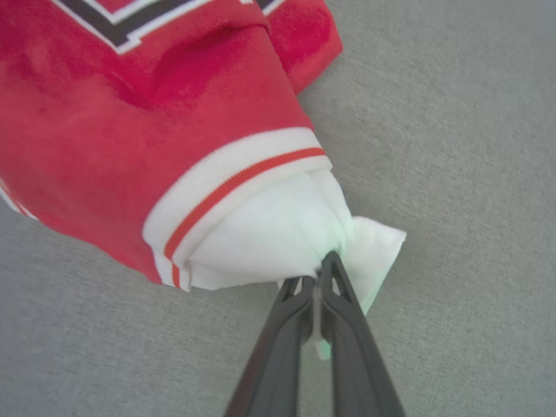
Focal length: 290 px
Q1. From where this photo was taken, how far away is the spot at pixel (37, 268)? Round it.
A1. Roughly 0.17 m from the viewpoint.

Q2. Let me check the distance from the spot at pixel (12, 293) to the spot at pixel (453, 391). Round it.
A2. About 0.27 m apart.

Q3. Find the distance between the spot at pixel (37, 268) and the spot at pixel (78, 265). Round it.
A3. Around 0.02 m.

Q4. How far into the scene is the spot at pixel (183, 348), counting from the camera? Round it.
A4. Its depth is about 0.17 m.

Q5. The spot at pixel (424, 385) is how far from the spot at pixel (183, 348)? Round it.
A5. Just about 0.15 m.

